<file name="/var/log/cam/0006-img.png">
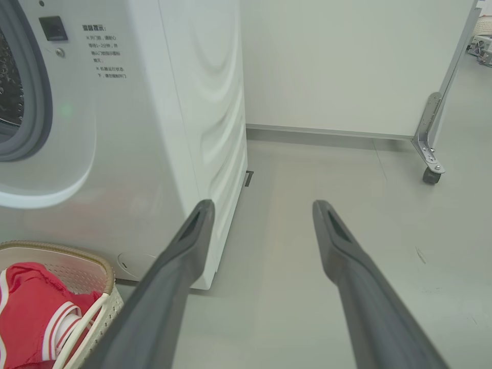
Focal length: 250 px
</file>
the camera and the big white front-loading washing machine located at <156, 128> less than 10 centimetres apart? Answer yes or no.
no

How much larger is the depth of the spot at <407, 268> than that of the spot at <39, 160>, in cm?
16.5 centimetres

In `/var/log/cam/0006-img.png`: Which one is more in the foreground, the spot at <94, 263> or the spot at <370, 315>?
the spot at <370, 315>

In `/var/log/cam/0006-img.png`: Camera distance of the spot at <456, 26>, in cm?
63.1 centimetres

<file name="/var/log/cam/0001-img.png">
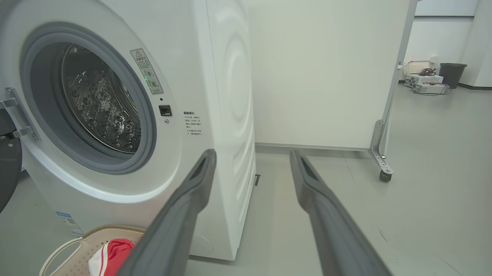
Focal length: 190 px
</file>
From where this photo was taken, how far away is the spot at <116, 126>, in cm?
60.1 centimetres

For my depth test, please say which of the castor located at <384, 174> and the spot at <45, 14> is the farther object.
the castor located at <384, 174>

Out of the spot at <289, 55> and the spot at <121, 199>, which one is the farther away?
the spot at <289, 55>

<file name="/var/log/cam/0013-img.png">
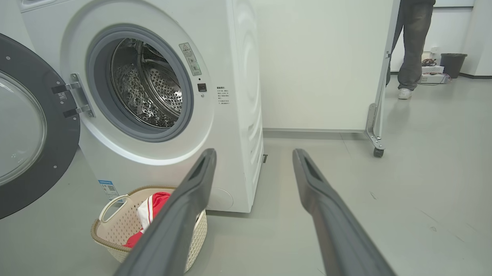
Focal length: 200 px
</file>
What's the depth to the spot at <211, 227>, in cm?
63.3 centimetres

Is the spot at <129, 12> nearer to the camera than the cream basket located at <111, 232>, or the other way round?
the spot at <129, 12>

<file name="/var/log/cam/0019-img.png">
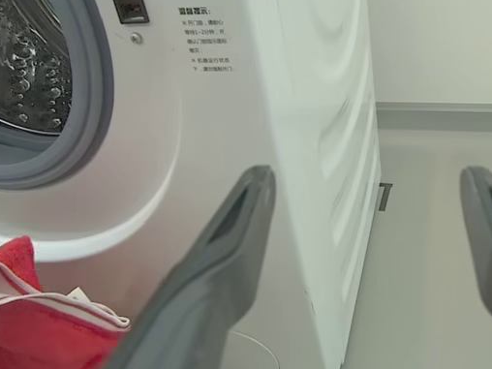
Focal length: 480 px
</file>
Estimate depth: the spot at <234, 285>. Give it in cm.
8.8 centimetres

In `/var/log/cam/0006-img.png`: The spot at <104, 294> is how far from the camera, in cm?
33.9 centimetres

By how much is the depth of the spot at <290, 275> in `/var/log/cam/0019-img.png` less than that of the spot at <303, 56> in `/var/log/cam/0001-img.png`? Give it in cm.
34.9 centimetres

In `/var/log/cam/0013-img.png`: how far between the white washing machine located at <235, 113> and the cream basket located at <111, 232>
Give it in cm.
48.3 centimetres

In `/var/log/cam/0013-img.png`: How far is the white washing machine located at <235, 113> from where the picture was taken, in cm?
49.3 centimetres

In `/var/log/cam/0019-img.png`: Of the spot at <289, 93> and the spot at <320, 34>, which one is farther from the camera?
the spot at <320, 34>

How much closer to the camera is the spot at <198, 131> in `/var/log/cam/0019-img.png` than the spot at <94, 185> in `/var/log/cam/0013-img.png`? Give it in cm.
53.9 centimetres

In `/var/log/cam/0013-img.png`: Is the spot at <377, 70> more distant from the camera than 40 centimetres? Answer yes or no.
yes

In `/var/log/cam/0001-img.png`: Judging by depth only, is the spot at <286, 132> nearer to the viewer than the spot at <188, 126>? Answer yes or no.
no

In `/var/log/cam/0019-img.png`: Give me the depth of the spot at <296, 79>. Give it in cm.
37.6 centimetres

